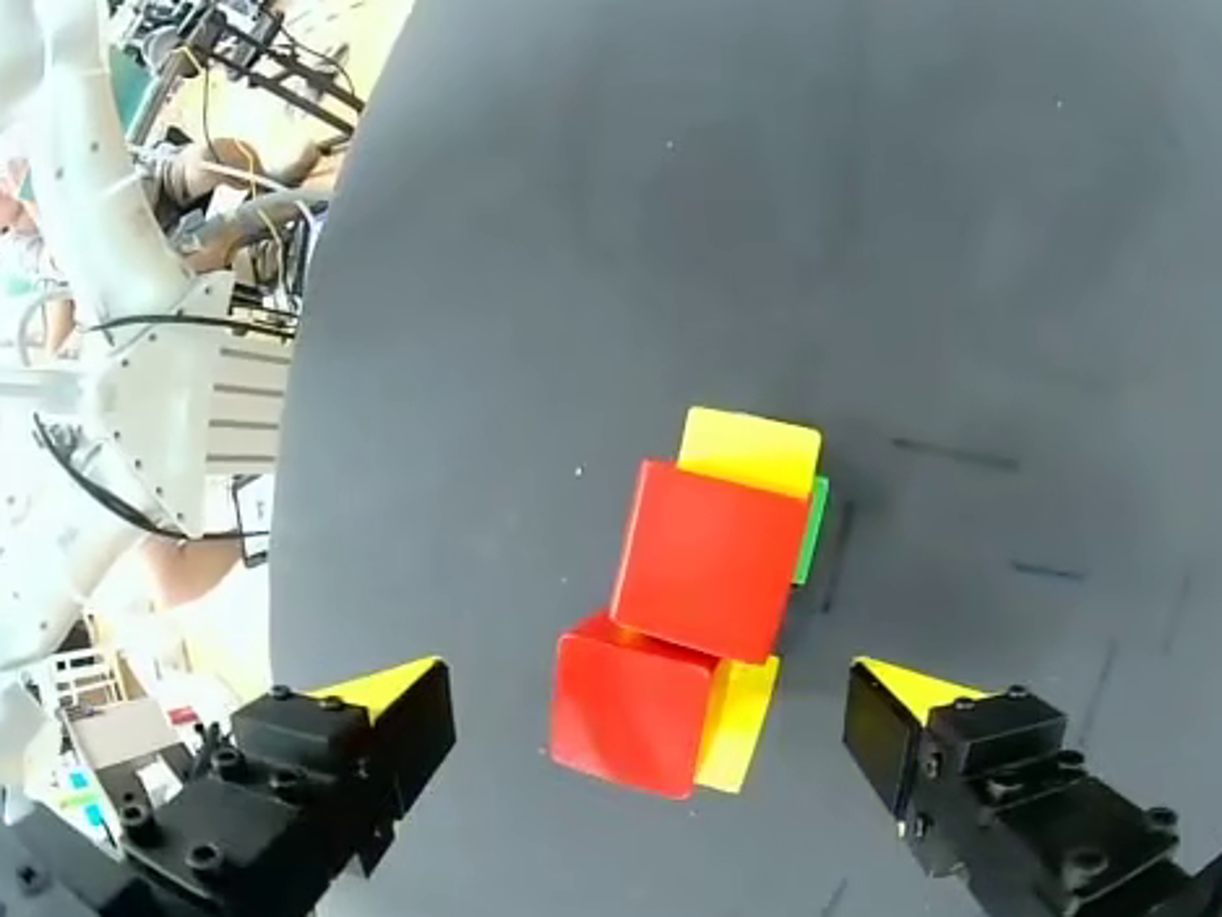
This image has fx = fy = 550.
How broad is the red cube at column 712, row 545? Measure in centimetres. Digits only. 2.9
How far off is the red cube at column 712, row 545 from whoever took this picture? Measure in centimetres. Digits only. 9.2
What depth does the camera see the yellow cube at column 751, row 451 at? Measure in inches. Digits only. 4.7
